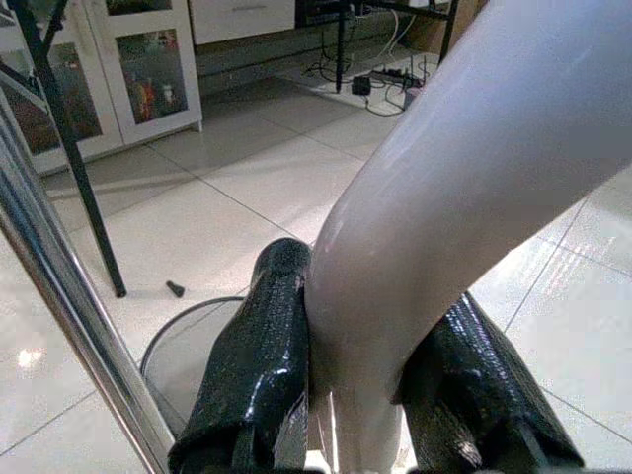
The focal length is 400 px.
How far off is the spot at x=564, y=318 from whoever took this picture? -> 90.0 centimeters, roughly.
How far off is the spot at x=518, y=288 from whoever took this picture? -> 96.7 centimeters, roughly.
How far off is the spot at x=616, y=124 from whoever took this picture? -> 6.0 centimeters, roughly.
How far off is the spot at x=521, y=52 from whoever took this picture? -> 6.1 centimeters, roughly.
